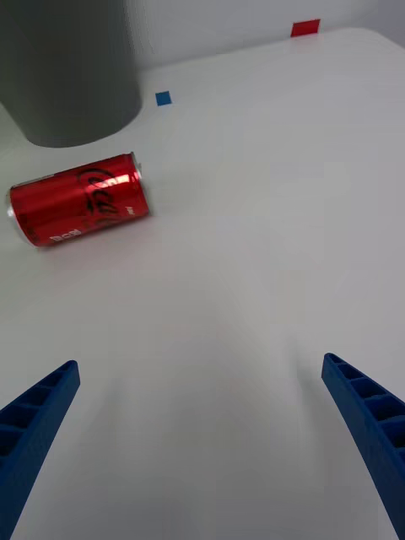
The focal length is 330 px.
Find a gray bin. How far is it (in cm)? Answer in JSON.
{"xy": [55, 72], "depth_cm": 31.8}
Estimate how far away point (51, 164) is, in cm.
36.5
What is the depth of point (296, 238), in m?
0.26
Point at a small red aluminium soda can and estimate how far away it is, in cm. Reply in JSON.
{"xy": [72, 203], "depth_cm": 25.2}
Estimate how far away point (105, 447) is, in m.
0.18
